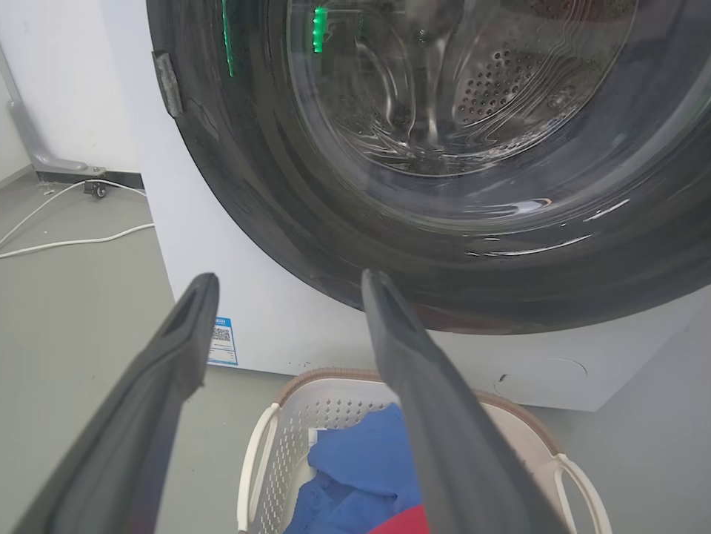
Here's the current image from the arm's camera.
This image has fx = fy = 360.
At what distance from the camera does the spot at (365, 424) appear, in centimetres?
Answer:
The camera is separated from the spot at (365, 424) by 42.8 cm.
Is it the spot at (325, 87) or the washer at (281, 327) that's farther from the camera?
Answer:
Comparing how far the spot at (325, 87) and the washer at (281, 327) are from the camera, the farther is the washer at (281, 327).
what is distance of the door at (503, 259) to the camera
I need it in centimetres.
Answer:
Along the camera's viewing axis, the door at (503, 259) is 35.1 cm out.
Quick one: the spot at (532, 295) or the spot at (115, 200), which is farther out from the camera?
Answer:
Seen from the camera, of the spot at (115, 200) and the spot at (532, 295) the further one is the spot at (115, 200).
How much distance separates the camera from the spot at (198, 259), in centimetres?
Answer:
The range from the camera to the spot at (198, 259) is 40.8 cm.
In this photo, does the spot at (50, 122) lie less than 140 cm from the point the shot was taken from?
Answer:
Yes
